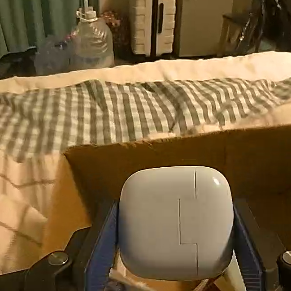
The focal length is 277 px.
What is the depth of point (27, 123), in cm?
33.1
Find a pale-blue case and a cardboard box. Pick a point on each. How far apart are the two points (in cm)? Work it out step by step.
Pale-blue case: pixel (177, 222), depth ≈ 10.3 cm
Cardboard box: pixel (207, 152), depth ≈ 21.2 cm
Gap in the image plane ≈ 3.2 cm
Depth gap = 21.2 - 10.3 = 10.9 cm
Straight-line distance = √(gap in the image plane² + depth gap²) = √(3.2² + 10.9²) = 11.4 cm
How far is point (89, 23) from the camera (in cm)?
143.5
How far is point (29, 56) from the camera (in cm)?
182.7
